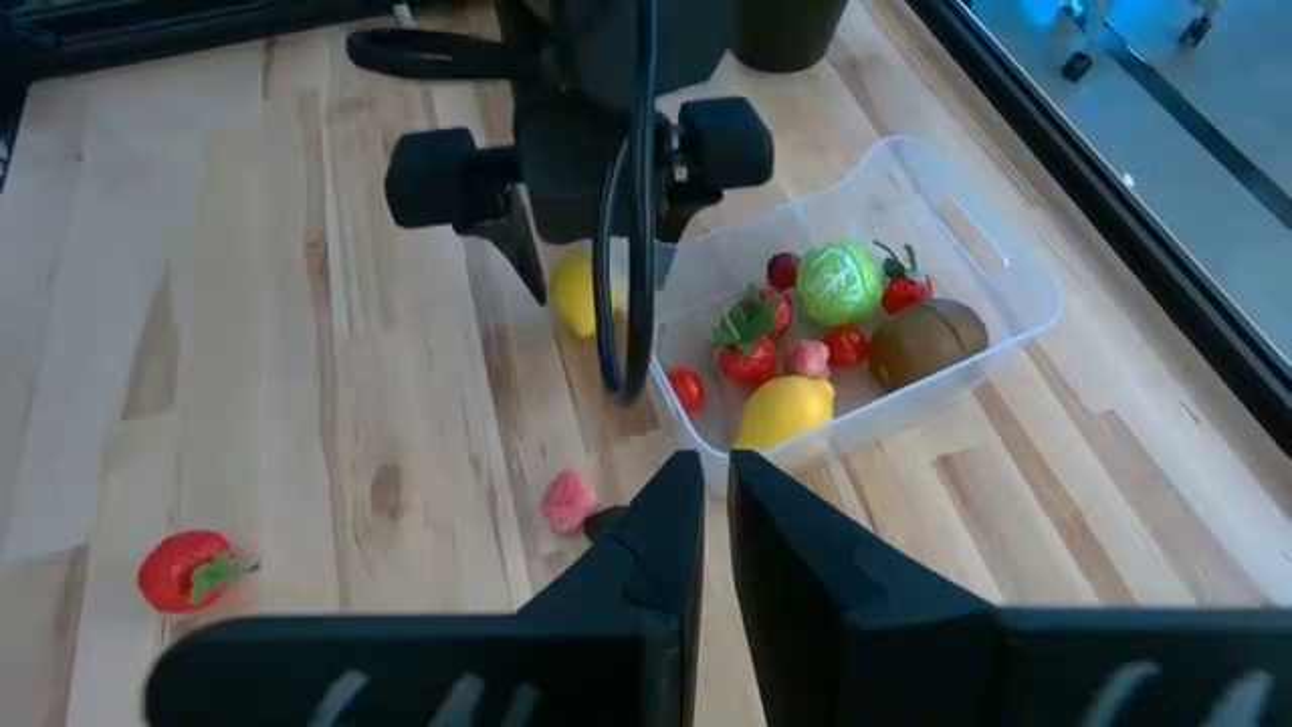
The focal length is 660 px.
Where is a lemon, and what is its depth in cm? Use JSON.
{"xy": [792, 402], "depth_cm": 33.0}
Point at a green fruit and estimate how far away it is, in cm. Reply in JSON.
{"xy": [840, 275], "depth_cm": 36.3}
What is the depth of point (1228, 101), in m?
1.930
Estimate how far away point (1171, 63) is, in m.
2.030
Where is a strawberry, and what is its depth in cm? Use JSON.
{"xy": [190, 568], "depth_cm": 31.4}
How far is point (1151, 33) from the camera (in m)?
2.109
